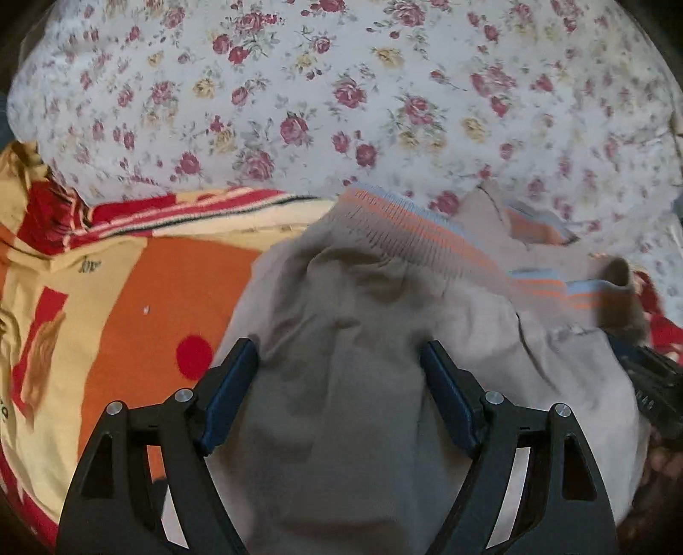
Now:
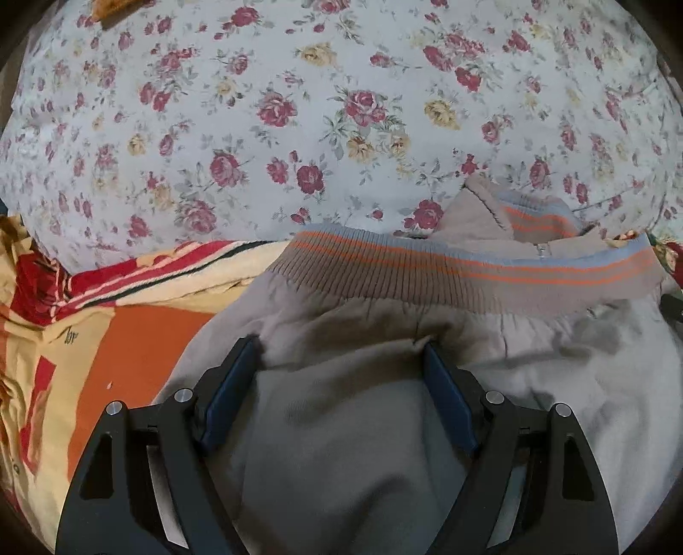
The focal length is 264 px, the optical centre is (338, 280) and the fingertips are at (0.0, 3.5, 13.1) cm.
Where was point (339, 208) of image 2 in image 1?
[382, 182]
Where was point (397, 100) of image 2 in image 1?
[444, 111]
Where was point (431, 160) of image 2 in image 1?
[458, 162]
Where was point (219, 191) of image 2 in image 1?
[283, 147]
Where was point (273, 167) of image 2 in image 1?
[338, 139]
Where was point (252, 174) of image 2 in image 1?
[318, 140]
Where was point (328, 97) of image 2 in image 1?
[393, 95]
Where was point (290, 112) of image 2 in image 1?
[361, 98]
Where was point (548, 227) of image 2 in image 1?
[538, 232]
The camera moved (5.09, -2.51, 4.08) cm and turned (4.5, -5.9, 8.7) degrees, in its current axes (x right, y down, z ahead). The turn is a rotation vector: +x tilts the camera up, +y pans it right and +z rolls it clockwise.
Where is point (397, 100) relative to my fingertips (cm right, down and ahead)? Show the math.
Same point in image 1: (444, 111)
Lens distortion: too large to triangulate
Depth ≈ 15.3 cm
Right of the camera ≈ 4.2 cm
Down from the camera ≈ -12.8 cm
Offset = (right, down, depth) - fingertips = (4.2, -12.8, 15.3) - (0.0, 3.5, 13.1) = (4.2, -16.3, 2.2) cm
If I closed now, would that point be between the fingertips? no
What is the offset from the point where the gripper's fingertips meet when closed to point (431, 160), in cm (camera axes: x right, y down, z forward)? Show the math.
Same point in image 1: (458, 162)
Lens distortion: too large to triangulate
Depth ≈ 16.6 cm
Right of the camera ≈ 6.7 cm
Down from the camera ≈ -8.5 cm
Offset = (right, down, depth) - fingertips = (6.7, -8.5, 16.6) - (0.0, 3.5, 13.1) = (6.7, -12.0, 3.5) cm
If I closed now, would that point be between the fingertips? no
